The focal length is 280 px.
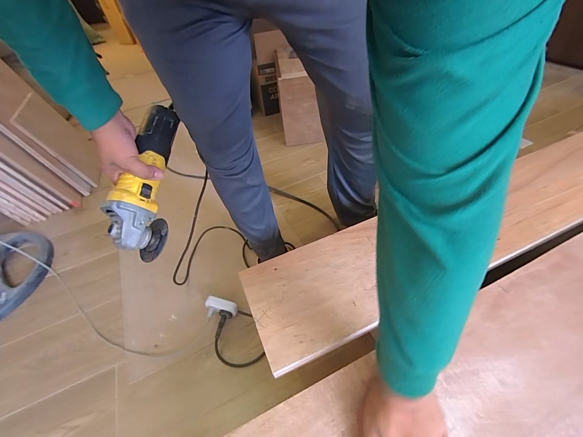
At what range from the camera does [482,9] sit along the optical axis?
0.14m

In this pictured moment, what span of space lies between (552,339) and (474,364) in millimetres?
129

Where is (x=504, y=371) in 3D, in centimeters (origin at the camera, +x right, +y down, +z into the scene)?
(31.0, 22.2, 40.1)

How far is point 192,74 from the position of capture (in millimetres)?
453

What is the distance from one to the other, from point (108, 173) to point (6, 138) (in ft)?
2.62

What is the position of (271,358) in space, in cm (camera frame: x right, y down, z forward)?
(-3.1, 22.4, 43.9)

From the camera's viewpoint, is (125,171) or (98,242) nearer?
(125,171)

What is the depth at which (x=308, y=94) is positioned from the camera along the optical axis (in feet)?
3.46

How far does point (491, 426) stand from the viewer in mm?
358

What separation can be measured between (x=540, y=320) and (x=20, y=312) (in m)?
1.24

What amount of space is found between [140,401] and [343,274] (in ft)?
1.80

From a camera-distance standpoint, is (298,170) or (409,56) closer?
(409,56)

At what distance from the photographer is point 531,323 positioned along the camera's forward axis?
440mm

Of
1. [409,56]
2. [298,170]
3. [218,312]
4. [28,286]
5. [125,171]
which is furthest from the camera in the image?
[298,170]

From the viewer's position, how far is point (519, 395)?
0.38 metres

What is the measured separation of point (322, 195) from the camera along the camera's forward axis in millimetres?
1078

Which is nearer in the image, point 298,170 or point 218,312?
point 218,312

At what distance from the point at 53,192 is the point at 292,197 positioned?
2.931ft

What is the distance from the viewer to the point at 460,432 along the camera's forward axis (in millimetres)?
356

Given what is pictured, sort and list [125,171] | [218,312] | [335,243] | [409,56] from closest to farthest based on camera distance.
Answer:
[409,56] < [125,171] < [335,243] < [218,312]

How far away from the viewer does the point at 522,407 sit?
368 millimetres

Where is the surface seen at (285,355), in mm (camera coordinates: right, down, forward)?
(-10, 220, 441)

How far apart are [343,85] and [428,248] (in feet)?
1.23
